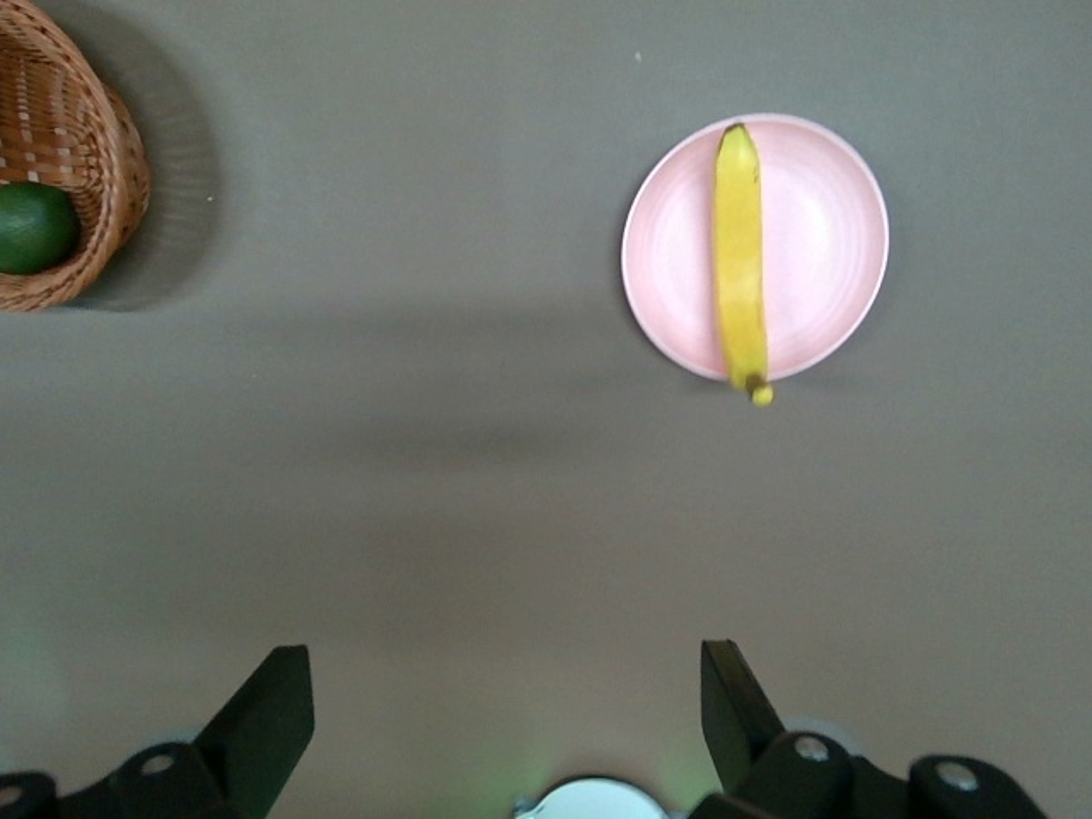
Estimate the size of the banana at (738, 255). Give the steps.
True span ≈ 19.4 cm
Edges: (731, 127), (746, 391)
Apparent span = √((746 − 731)² + (391 − 127)²) = 264 px
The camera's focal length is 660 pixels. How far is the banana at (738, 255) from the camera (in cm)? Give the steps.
Distance = focal length × true span / apparent span = 660 × 19.4 / 264 = 48.5 cm
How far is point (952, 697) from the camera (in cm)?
60.5
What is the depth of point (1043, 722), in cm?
60.1
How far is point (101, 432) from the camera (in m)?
0.638
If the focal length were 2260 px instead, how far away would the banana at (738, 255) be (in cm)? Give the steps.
Distance = focal length × true span / apparent span = 2260 × 19.4 / 264 = 166.1 cm
